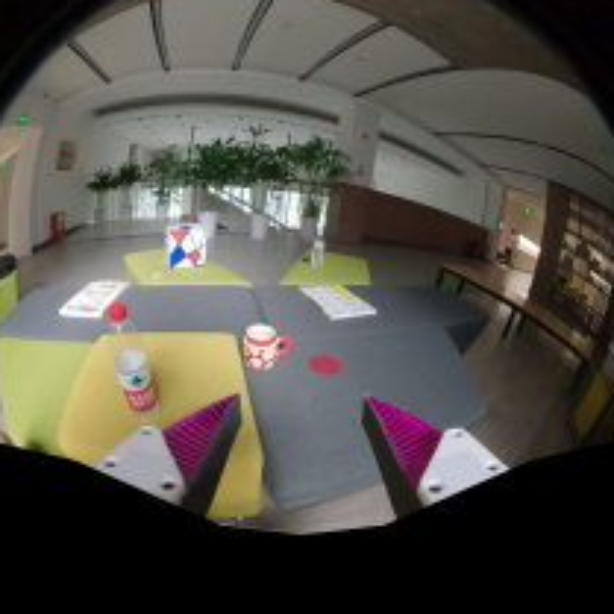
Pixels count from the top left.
**The yellow-green mat at (107,401) to the point at (262,130), how far in cm?**
about 442.3 cm

**What's the depth of the point at (401,374) in this frame in cm?**
about 71.0 cm

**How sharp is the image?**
The image is somewhat soft and low in resolution, so fine details are blurry.

**Guess how far the grey table at (327,401) is from the lens. I need it in cm.**
about 58.4 cm

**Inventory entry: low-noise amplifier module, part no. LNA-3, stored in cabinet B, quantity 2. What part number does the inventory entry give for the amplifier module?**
LNA-3

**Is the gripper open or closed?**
It is open.

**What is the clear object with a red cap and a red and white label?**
A plastic bottle

